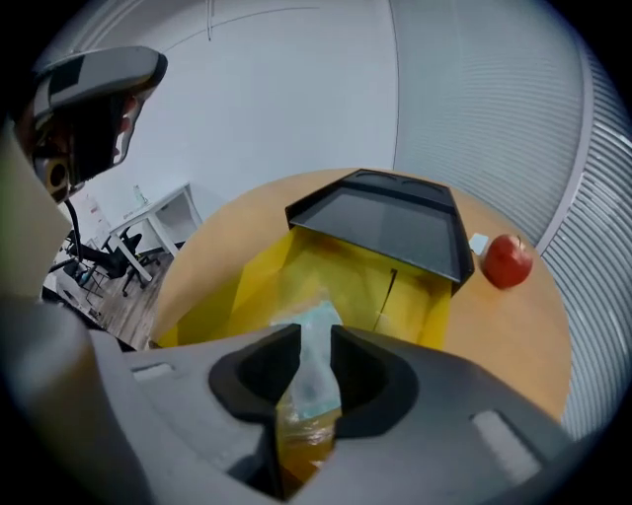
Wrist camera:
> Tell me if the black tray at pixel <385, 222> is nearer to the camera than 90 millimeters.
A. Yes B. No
B
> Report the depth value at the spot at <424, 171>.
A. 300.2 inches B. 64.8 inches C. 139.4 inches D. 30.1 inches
D
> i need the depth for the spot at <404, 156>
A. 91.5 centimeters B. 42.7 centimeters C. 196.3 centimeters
A
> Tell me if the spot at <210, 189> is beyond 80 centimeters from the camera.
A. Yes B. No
A
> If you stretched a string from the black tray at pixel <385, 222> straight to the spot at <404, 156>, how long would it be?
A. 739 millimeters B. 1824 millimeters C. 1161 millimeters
C
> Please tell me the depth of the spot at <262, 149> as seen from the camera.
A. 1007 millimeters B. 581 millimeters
A
